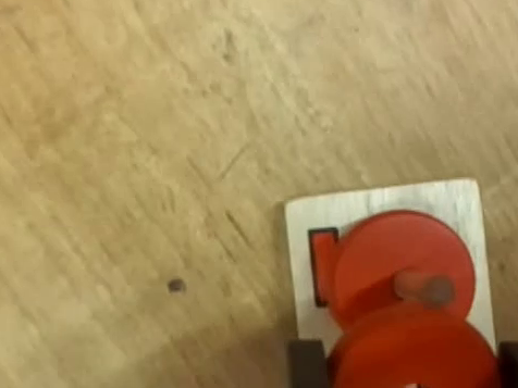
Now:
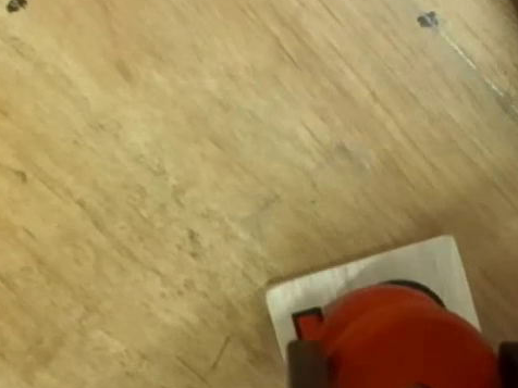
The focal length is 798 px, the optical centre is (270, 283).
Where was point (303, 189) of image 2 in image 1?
[348, 15]
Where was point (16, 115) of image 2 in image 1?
out of view
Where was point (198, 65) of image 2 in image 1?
out of view
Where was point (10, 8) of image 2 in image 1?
out of view
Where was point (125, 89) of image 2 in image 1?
out of view
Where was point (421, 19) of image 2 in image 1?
out of view
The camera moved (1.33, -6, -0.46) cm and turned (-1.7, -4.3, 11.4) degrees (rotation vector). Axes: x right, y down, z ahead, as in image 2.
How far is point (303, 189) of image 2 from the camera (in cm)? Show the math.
Match in image 1: (348, 15)
Lens distortion: small
With the camera's turn undone = (348, 15) rotated by (1.7, 4.3, -11.4) degrees = (352, -30)
Parallax in y = -30 - 189 = -219 px
Pixels from centre = -30 - 283 = -313 px
Depth = (focal length × move down - pixels from centre × move ahead) / parallax = (798 × (-6) - (-313) × (-0.46)) / (-219) = (-4788 - 143.98) / (-219) = -4931.98 / (-219) = 22.5 cm
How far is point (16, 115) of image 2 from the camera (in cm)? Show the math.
Match in image 1: out of view, so can't triangulate
Estimated depth ≈ 22.5 cm
